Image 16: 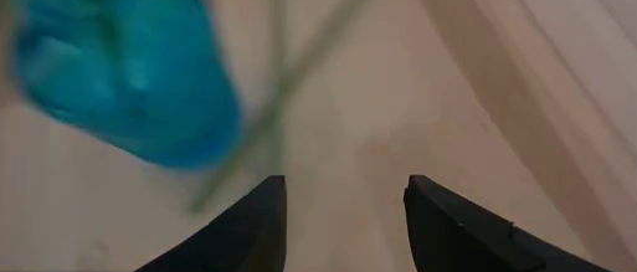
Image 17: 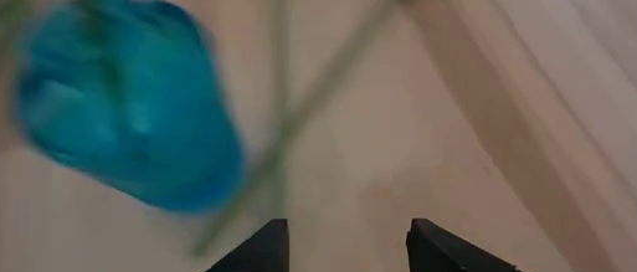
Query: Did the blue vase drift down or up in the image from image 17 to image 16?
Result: Up
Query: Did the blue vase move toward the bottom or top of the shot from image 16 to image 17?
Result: Bottom
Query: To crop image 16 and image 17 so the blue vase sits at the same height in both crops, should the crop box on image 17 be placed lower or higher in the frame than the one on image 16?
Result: Lower
